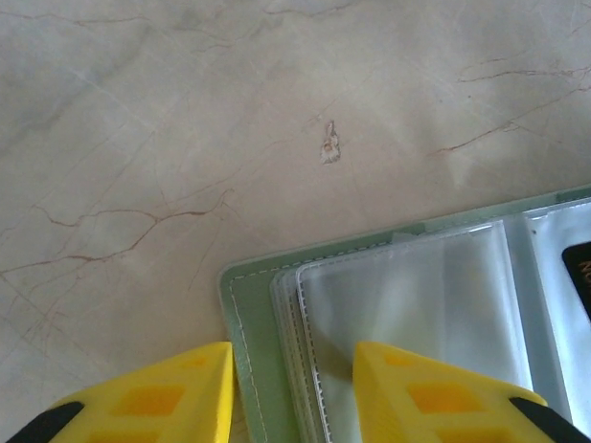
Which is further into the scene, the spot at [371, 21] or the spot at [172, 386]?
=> spot at [371, 21]
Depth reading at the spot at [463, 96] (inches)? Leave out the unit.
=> 4.3
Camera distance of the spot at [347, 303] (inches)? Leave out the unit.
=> 3.9
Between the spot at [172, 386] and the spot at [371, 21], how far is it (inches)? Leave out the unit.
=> 4.0
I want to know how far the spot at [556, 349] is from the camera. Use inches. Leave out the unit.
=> 4.3
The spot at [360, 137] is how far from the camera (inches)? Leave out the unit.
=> 4.1
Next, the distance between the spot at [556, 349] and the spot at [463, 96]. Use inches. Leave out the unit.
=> 3.1
